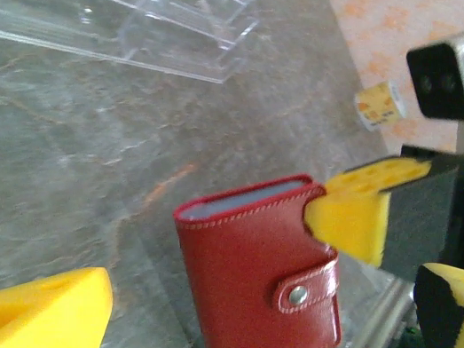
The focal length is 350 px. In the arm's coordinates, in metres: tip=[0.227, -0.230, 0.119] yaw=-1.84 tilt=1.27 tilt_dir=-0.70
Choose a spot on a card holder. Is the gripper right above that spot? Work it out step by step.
Card holder: pixel (263, 278)
Going straight down, the gripper lands at: (63, 322)
Gap right in the picture ≈ 0.060 m
Gap up in the picture ≈ 0.022 m
Picture right, in the arm's axes = (cos(yaw), sin(yaw)) = (cos(-1.84), sin(-1.84)) = (-0.266, -0.964)
Picture up, in the arm's axes = (-sin(yaw), cos(yaw)) = (0.964, -0.266)
Move = gap right × picture right + gap up × picture up = 0.060 × (-0.266, -0.964) + 0.022 × (0.964, -0.266) = (0.005, -0.064) m
New position = tip + move = (0.227, -0.230) + (0.005, -0.064) = (0.232, -0.294) m
Length of the move = √(0.005² + (-0.064)²) = 0.064 m
Lined up (within 0.02 m)? 0.064 ≥ 0.02, so no
